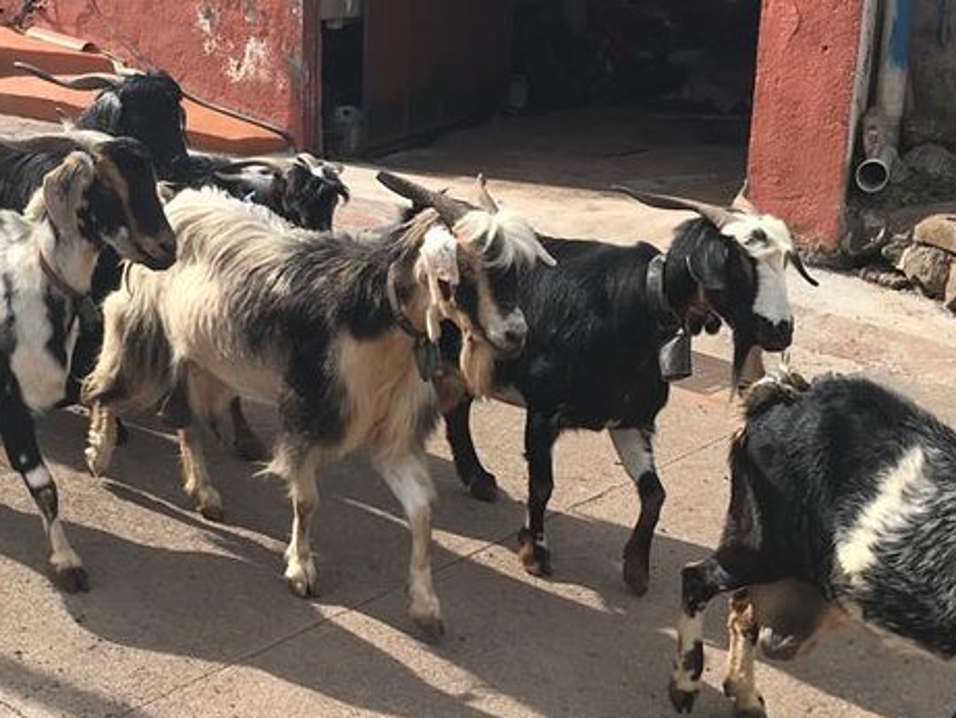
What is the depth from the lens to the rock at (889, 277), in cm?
818.0
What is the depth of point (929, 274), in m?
7.930
